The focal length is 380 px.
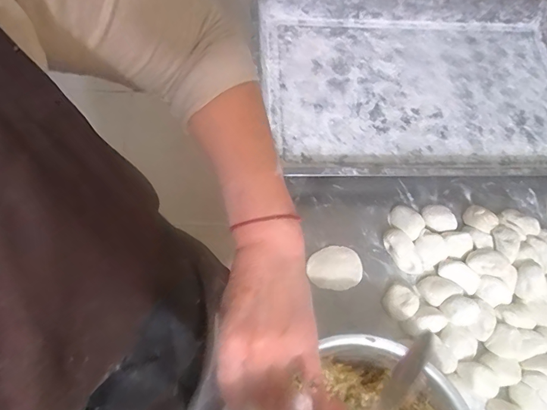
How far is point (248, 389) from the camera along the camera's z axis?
28.5 centimetres

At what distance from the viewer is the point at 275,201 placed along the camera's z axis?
32.2 centimetres

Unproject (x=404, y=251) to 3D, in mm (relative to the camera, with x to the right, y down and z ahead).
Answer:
(179, 64, 508)

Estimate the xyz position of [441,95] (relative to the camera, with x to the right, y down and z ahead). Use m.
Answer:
(0.300, -0.194, 0.663)

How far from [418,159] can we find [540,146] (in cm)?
22.7

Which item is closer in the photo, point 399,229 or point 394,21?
point 399,229

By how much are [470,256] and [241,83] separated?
38.5 cm

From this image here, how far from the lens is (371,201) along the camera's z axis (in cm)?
56.1

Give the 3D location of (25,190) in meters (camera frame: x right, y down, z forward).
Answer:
(-0.111, -0.006, 0.182)

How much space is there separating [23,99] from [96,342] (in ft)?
0.398

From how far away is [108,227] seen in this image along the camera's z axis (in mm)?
221

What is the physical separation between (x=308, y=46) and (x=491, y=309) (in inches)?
20.59

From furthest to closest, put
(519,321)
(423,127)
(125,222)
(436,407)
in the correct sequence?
(423,127) → (519,321) → (436,407) → (125,222)

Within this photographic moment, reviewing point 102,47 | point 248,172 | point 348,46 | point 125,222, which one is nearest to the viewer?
point 125,222

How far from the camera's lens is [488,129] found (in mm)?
633

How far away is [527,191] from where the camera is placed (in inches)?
22.68

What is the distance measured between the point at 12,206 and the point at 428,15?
78.9 cm

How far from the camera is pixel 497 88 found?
683 millimetres

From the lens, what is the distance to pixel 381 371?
1.433ft

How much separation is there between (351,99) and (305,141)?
12.1 cm

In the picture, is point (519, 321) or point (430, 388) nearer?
point (430, 388)

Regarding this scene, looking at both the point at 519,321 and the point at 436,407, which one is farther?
the point at 519,321

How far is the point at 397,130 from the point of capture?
62.4cm
